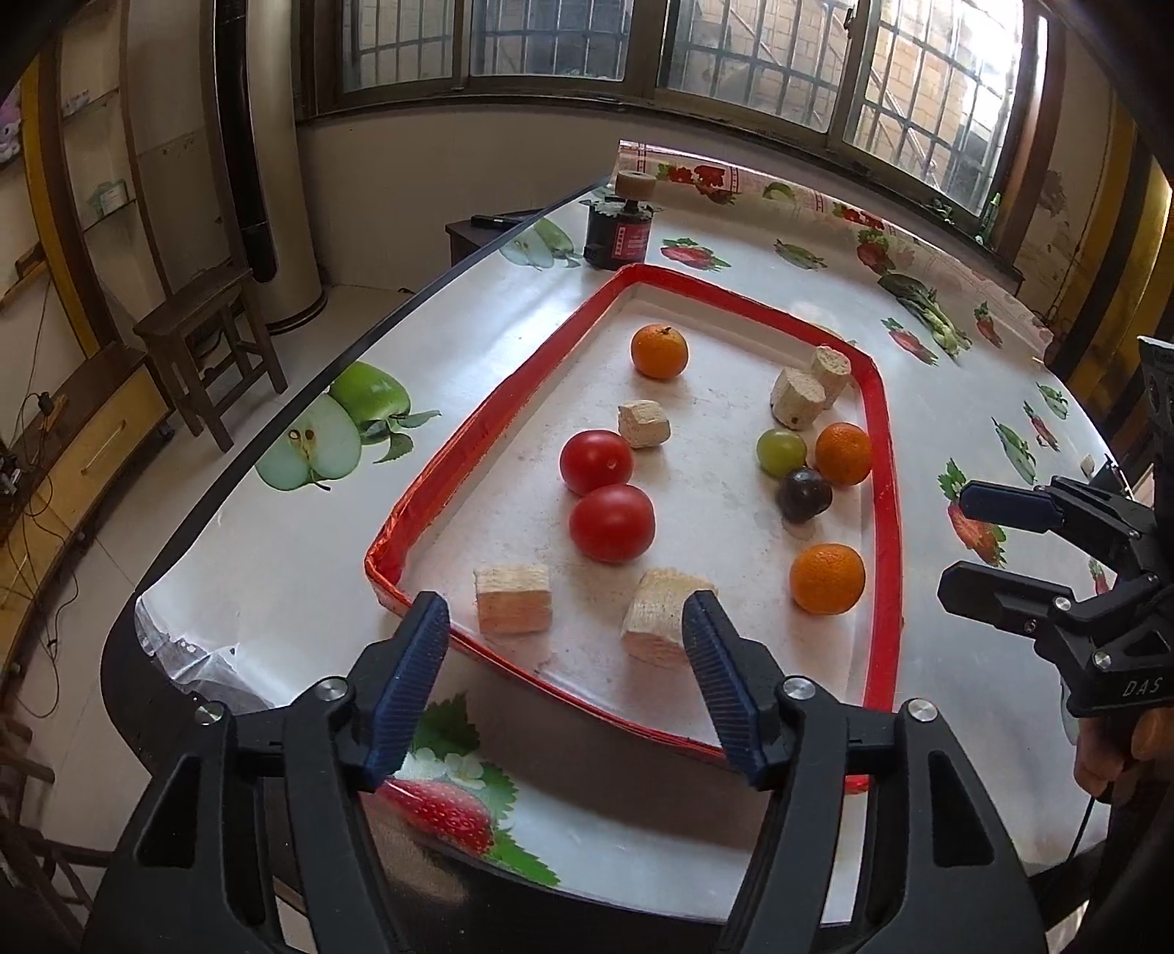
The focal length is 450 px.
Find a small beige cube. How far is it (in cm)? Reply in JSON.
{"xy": [644, 424], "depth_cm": 21.4}
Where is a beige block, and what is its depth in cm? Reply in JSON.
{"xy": [512, 599], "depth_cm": 15.5}
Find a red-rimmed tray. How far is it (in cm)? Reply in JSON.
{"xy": [881, 558], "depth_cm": 17.9}
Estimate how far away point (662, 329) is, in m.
0.252
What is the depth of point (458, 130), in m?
1.171
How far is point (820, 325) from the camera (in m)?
0.357
